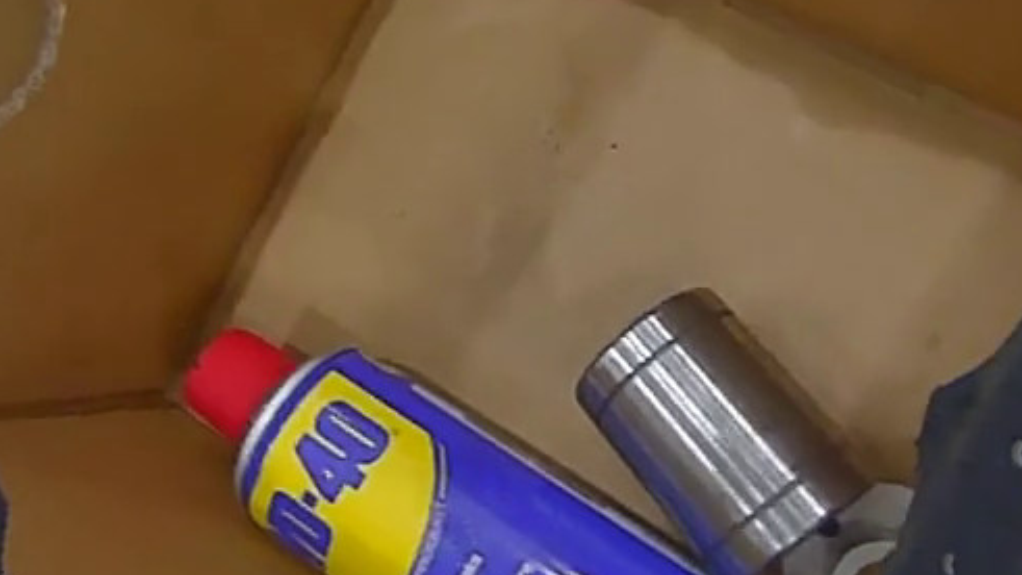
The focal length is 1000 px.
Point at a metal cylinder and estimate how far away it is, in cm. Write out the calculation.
Pixel: (731, 448)
Endpoints: (632, 322), (802, 539)
Apparent size = sqrt((802 - 632)^2 + (539 - 322)^2) = 276 px
Actual size ≈ 6.8 cm
Depth = focal length * actual size / apparent size = 1000 * 6.8 / 276 = 24.6 cm
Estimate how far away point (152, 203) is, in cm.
30.3
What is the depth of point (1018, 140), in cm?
27.4
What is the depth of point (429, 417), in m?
0.287
